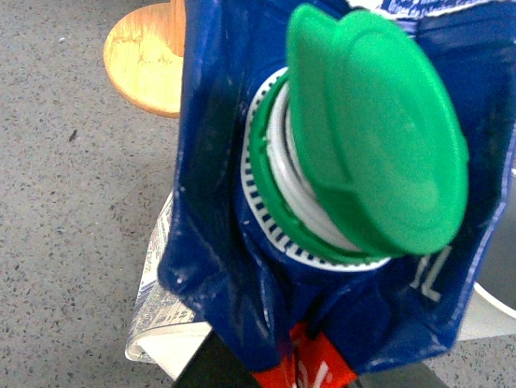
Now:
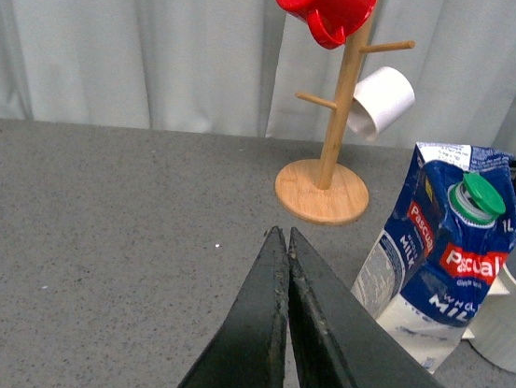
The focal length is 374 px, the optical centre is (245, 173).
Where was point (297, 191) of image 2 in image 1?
[138, 59]
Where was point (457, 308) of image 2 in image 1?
out of view
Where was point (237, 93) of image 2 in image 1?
out of view
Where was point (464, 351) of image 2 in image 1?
hidden
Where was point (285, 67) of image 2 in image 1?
out of view
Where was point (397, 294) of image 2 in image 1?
hidden
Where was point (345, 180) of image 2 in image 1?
hidden
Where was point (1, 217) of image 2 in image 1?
out of view
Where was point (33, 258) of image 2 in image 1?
out of view
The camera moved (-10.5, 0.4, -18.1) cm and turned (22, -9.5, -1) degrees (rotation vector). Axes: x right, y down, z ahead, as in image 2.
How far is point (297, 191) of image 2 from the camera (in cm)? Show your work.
Same point in image 1: (138, 59)
Lens distortion: small
Without the rotation = (138, 59) rotated by (-22, 9.5, 1) degrees = (207, 206)
Shift in x = 207 - 297 = -90 px
Pixels from centre = 207 - 245 = -38 px
Depth = (focal length * move right - pixels from centre * move ahead) / shift = (374 * (-10.5) - (-38) * (-18.1)) / (-90) = (-3927 - 687.8) / (-90) = -4614.8 / (-90) = 51.3 cm
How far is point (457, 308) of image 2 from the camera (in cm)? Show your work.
Same point in image 1: out of view, so can't triangulate
Depth by eye ≈ 23.8 cm
